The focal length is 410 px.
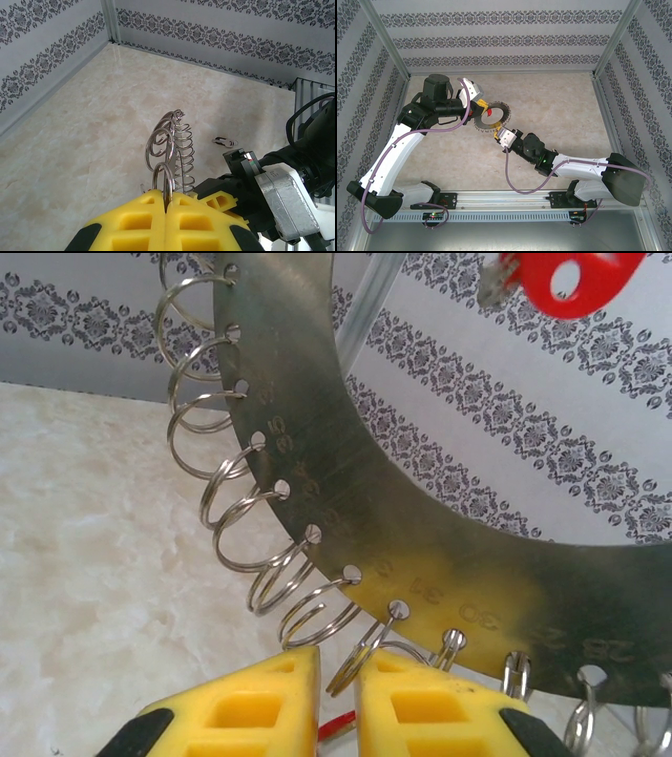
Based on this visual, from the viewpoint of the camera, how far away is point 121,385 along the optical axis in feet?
2.019

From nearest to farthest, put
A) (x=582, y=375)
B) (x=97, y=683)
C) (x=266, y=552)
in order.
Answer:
(x=97, y=683) → (x=266, y=552) → (x=582, y=375)

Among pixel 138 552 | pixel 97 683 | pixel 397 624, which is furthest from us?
pixel 138 552

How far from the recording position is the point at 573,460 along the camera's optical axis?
1.813 ft

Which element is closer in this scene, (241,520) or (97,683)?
(97,683)

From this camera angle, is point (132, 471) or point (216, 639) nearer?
point (216, 639)

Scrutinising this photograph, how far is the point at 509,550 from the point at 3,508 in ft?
1.333

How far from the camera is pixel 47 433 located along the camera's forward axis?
438 millimetres

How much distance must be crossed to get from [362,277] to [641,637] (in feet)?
2.619

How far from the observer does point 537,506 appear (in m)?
0.586

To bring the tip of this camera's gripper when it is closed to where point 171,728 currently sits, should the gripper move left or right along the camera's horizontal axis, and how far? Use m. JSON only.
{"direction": "left", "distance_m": 0.025}

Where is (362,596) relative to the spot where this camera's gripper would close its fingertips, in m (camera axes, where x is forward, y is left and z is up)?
(-0.006, -0.005, 0.017)

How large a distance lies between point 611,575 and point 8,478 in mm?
455

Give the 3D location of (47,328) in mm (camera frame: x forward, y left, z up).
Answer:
(519, 367, 229)

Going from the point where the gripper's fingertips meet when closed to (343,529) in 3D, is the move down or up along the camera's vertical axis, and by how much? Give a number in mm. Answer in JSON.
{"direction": "up", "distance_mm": 31}

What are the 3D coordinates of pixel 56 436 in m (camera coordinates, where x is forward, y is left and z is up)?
(0.441, 0.301, 0.078)

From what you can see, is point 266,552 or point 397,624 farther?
point 266,552

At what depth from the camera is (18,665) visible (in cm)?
25.4

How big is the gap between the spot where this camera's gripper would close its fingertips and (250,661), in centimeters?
26.1

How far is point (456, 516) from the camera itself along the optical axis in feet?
0.246

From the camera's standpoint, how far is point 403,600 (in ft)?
0.274

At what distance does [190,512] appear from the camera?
1.454 ft

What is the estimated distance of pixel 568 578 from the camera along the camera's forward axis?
70 millimetres

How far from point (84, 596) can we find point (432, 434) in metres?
0.561

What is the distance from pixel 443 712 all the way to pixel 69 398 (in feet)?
1.924

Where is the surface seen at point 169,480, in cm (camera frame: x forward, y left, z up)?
(47.0, 19.0, 3.3)

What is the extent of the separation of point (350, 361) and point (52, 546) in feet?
2.080
